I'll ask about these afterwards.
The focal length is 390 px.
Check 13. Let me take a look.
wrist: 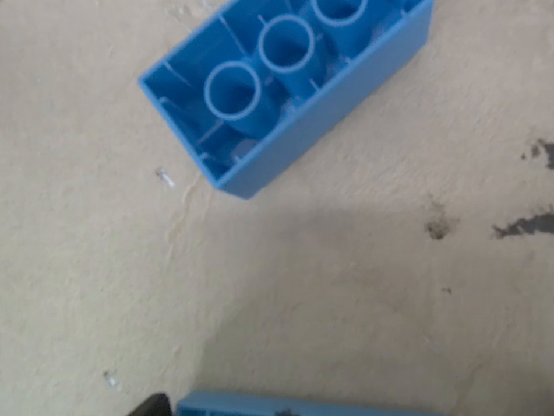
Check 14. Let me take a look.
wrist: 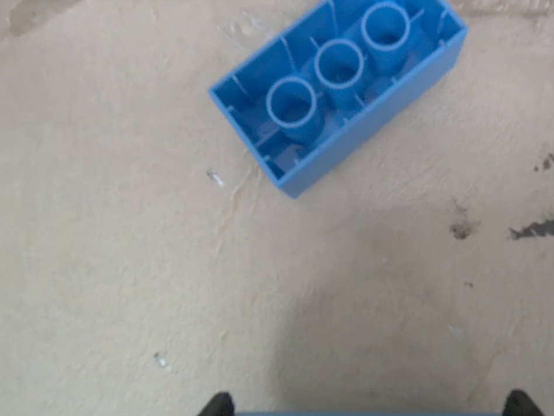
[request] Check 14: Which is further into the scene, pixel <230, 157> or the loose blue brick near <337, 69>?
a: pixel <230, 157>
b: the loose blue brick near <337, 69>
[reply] a
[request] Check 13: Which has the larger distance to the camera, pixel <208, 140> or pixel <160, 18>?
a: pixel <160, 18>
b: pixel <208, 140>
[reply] a
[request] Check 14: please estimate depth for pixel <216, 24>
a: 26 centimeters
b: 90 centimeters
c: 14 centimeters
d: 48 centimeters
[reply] c
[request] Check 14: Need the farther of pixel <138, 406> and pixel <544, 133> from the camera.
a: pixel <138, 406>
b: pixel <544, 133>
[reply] a
